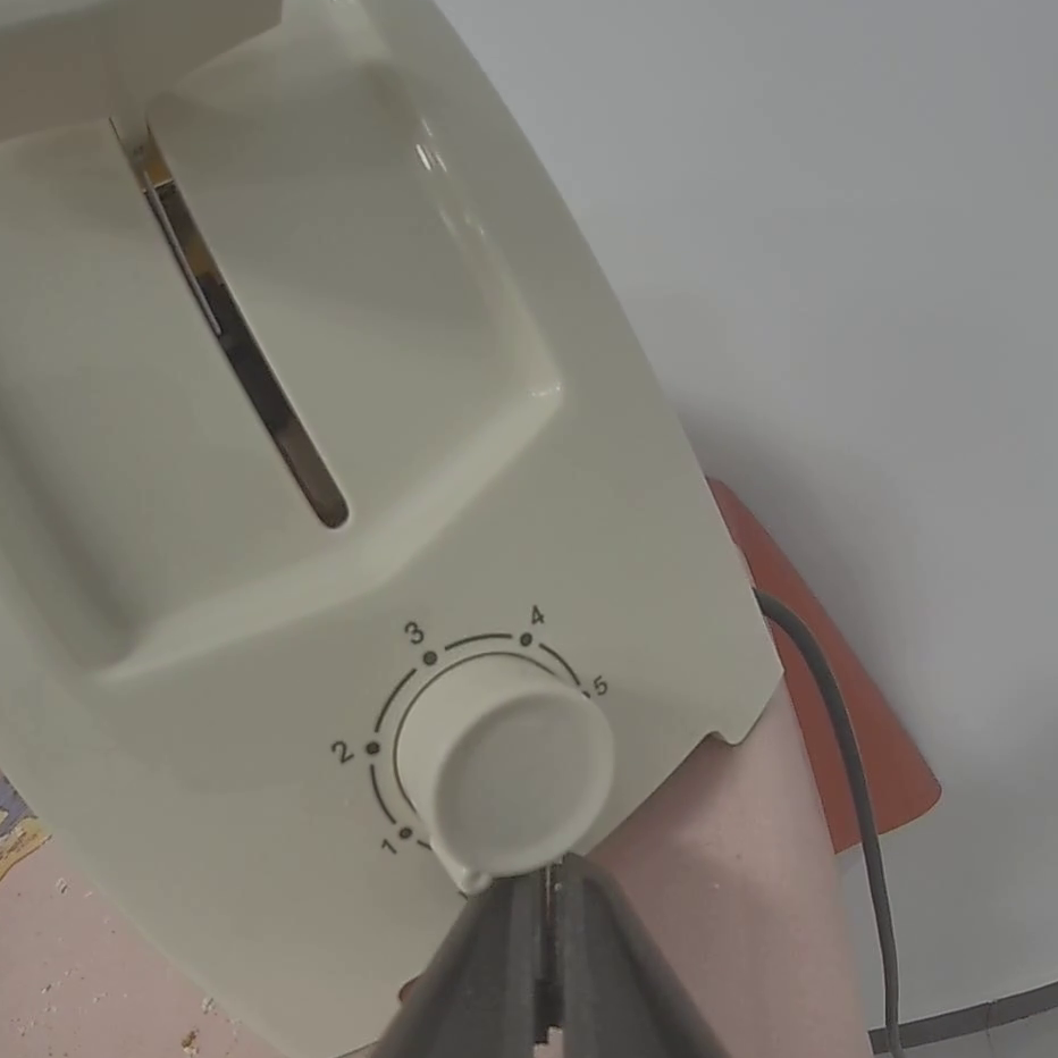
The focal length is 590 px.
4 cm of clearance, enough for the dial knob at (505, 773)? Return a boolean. true
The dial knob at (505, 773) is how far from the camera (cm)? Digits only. 7.7
